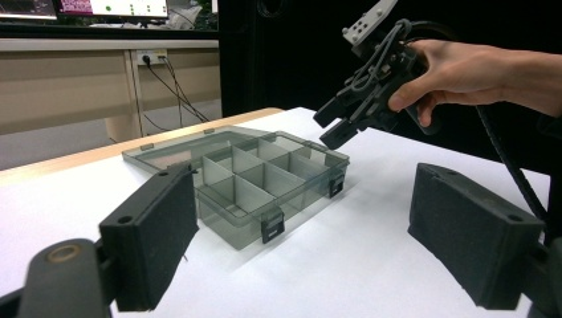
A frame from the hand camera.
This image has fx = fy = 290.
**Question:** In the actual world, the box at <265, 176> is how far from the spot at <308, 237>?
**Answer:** Somewhere around 9.6 cm.

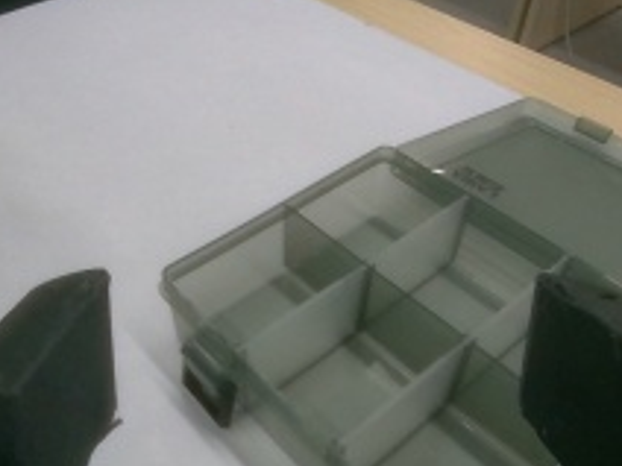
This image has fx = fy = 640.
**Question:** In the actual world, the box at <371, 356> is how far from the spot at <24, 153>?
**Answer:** Somewhere around 23.2 cm.

